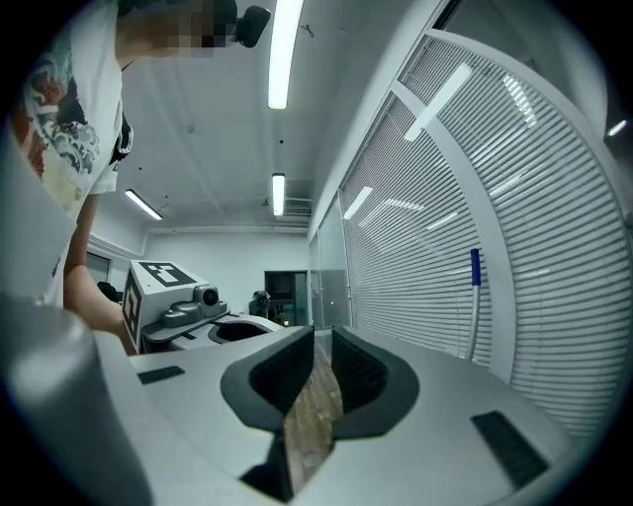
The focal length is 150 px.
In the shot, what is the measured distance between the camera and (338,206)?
6.490ft

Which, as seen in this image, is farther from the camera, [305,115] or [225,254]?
[225,254]

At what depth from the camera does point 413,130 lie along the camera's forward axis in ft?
2.148

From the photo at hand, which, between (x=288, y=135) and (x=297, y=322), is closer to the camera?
(x=288, y=135)

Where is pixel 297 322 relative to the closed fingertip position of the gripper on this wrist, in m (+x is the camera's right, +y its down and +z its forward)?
(-0.671, 2.113, 4.139)

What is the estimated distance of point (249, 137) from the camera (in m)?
2.202

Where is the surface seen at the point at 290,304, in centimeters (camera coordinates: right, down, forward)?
(-88.1, 161.3, 430.1)

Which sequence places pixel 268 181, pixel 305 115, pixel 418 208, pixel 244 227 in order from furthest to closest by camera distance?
pixel 244 227, pixel 268 181, pixel 305 115, pixel 418 208

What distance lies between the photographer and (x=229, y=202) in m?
3.811

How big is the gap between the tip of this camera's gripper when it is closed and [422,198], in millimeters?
888

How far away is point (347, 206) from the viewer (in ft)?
5.611

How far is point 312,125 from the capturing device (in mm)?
2245

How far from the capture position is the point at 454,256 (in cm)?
52.4

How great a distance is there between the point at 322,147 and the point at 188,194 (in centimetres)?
363.7

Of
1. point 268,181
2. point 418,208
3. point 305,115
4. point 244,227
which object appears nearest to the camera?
point 418,208

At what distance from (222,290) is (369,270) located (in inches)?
165.23

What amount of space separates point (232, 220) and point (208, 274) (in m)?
1.773

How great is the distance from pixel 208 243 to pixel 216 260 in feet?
2.025

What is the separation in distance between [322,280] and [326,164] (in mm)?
2128

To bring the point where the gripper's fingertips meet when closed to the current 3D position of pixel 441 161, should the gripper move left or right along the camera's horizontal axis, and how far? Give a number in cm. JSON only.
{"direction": "right", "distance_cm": 59.9}

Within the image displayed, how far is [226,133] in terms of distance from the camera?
6.553ft

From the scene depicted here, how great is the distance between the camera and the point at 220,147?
7.277 feet

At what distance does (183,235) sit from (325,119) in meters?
5.133

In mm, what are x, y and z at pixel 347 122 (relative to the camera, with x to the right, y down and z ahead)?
(356, -1643, 1520)

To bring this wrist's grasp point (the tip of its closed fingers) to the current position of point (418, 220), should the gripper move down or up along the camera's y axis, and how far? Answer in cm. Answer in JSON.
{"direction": "up", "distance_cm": 22.4}

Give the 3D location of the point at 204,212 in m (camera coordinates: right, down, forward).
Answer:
(-3.693, -1.237, 4.001)
